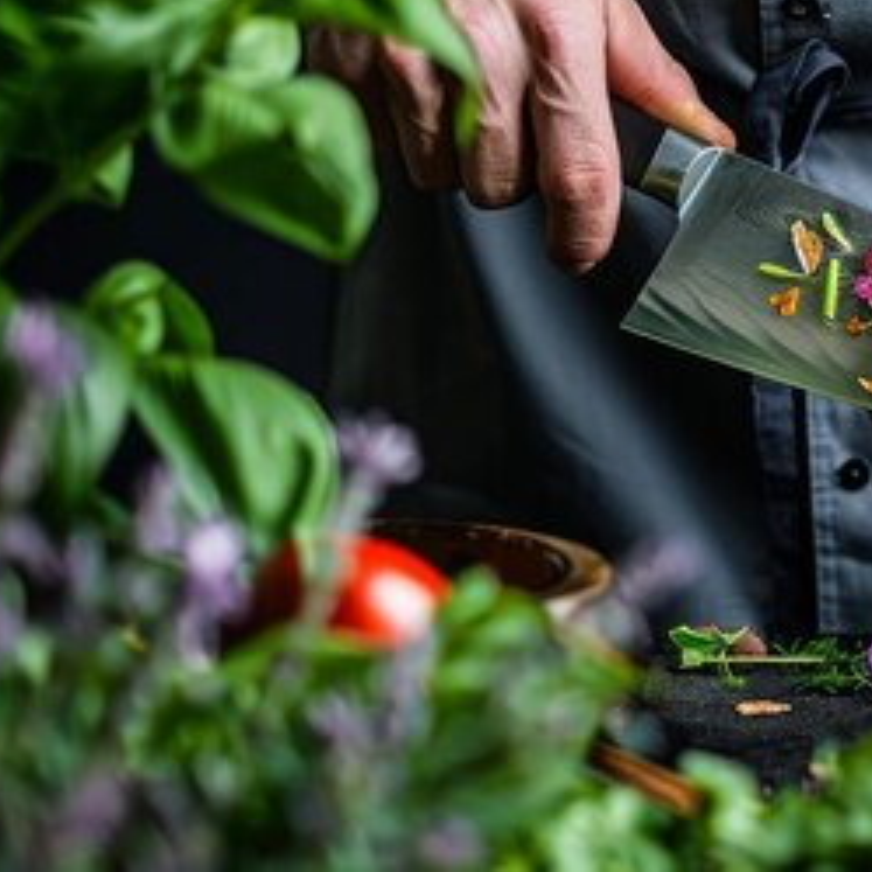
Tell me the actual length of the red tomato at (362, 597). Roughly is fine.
The span of the red tomato at (362, 597) along its longest direction is 0.04 m.
